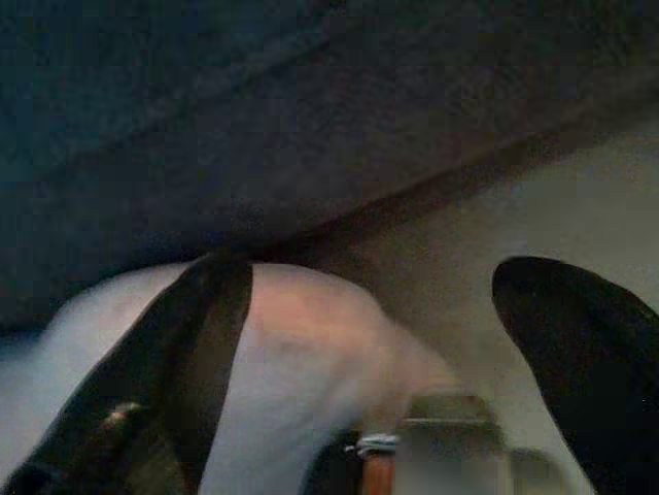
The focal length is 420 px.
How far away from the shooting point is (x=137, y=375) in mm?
59

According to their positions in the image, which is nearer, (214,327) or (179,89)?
(214,327)

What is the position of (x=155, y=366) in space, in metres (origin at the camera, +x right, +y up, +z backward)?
(-0.025, -0.019, -0.061)

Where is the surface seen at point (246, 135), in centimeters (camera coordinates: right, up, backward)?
(-2.4, 3.0, -12.3)

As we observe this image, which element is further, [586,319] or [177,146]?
[177,146]

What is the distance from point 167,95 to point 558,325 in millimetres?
105

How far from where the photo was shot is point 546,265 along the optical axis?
8.6 cm

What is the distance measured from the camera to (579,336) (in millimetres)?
76

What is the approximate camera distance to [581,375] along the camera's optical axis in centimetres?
7.6

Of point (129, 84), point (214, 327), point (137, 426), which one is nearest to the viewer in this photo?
point (137, 426)

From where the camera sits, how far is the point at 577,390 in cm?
7.7

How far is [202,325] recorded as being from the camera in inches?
2.87

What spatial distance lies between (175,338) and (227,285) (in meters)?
0.019

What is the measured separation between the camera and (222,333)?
0.084 meters

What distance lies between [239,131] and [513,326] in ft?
0.295

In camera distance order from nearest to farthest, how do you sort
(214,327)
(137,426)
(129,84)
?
(137,426) < (214,327) < (129,84)

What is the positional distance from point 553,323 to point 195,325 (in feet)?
0.225

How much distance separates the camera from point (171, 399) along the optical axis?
63 millimetres

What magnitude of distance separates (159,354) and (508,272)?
3.06 inches

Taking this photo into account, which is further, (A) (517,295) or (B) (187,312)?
(A) (517,295)

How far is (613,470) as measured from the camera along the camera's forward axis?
2.70 inches

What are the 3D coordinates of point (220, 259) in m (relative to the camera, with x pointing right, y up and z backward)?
(-0.022, -0.004, -0.086)
